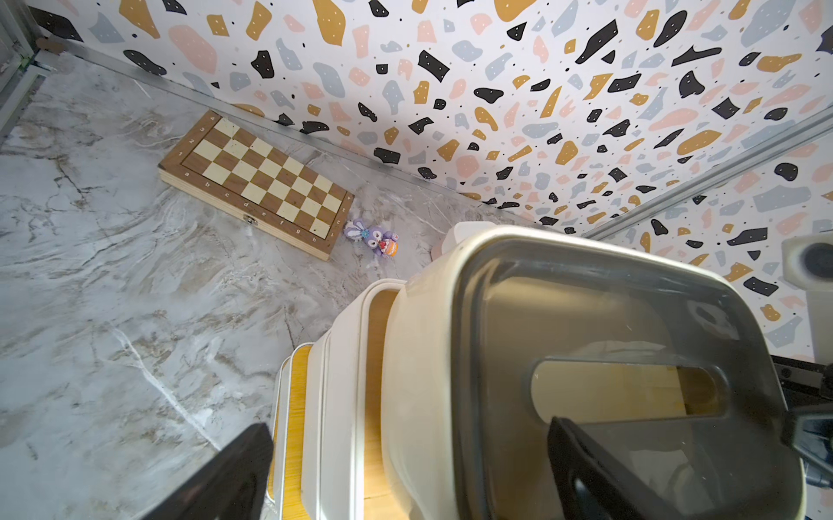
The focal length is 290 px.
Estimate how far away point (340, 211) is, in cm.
48.2
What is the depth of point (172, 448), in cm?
31.8
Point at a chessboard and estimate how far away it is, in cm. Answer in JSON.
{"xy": [221, 165], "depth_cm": 41.3}
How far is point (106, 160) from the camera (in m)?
0.377
